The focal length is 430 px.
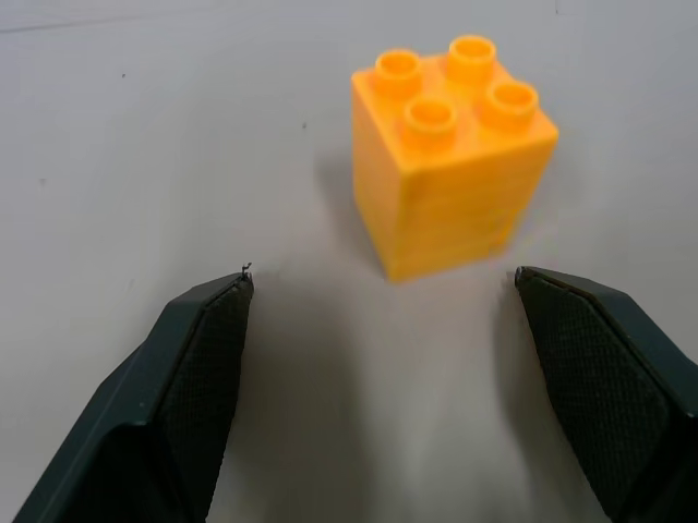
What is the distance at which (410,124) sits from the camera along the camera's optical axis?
73 millimetres

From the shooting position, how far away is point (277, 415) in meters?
0.087

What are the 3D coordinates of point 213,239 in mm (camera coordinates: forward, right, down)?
(109, -34, -6)

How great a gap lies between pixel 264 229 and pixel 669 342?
0.283 feet

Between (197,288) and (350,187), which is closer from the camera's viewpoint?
(197,288)

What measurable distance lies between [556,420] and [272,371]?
0.195ft

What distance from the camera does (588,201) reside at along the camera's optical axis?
111mm

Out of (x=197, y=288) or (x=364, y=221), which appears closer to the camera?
(x=197, y=288)

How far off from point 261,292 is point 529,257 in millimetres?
65

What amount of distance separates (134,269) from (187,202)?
2.3 centimetres

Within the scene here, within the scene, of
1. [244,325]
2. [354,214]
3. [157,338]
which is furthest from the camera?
[354,214]

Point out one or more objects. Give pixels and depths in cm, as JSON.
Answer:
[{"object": "yellow-orange cube", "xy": [452, 154], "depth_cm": 7.5}]

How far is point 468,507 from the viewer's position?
0.254 ft

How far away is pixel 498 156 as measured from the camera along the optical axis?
0.249ft

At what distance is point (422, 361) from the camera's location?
9.3cm

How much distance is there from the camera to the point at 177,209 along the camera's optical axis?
0.113m

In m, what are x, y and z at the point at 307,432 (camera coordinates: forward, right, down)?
(0.085, -0.008, 0.033)

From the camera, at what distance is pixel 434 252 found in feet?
0.306
